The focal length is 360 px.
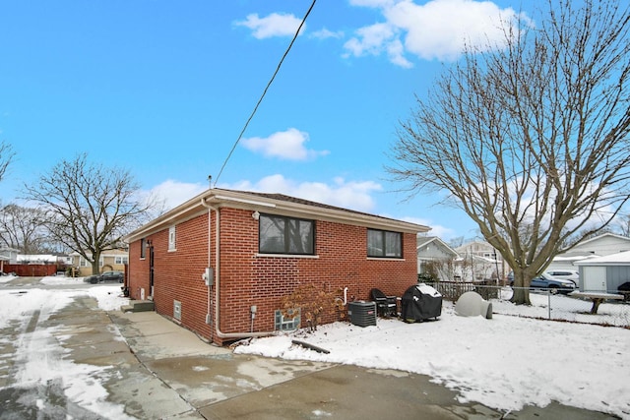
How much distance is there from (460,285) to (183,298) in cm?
1155

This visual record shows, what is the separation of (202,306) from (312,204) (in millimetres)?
4438

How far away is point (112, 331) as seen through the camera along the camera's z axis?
8977 millimetres

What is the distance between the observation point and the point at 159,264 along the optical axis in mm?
12352

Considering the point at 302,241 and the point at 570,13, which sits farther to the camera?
the point at 570,13

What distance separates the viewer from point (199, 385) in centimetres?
513

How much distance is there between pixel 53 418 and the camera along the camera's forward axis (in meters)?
4.02

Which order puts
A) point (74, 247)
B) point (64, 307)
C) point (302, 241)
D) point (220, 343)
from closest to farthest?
point (220, 343)
point (302, 241)
point (64, 307)
point (74, 247)

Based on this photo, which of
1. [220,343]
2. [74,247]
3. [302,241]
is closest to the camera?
[220,343]

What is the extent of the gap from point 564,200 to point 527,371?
1062 centimetres

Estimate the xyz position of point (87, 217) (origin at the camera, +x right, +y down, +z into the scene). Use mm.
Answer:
(-22536, 779, 36094)

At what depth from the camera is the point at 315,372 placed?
589 cm

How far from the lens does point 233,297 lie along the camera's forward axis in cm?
771

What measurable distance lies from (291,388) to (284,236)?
4.27m

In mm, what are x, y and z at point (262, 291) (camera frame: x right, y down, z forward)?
(-1186, 1840, 8219)

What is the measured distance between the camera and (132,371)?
578 cm

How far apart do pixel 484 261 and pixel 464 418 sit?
37.4 metres

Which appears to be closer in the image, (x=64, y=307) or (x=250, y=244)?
(x=250, y=244)

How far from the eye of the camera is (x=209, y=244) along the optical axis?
8109 mm

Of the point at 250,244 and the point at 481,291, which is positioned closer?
the point at 250,244

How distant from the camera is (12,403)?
4.46 meters

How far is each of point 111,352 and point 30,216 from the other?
63.6 meters

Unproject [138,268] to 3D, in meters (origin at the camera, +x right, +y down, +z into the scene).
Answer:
(-7.73, 2.54, 15.97)
